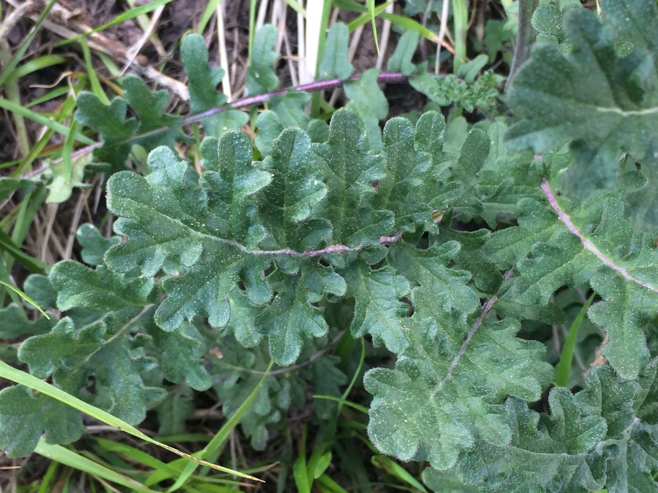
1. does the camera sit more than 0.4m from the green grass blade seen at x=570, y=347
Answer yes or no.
no
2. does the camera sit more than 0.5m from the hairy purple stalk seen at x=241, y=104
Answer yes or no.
no
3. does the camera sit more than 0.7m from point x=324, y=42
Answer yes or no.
no
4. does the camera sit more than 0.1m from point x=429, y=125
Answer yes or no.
yes
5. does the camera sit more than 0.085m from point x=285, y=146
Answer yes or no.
yes
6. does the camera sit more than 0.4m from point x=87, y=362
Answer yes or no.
no
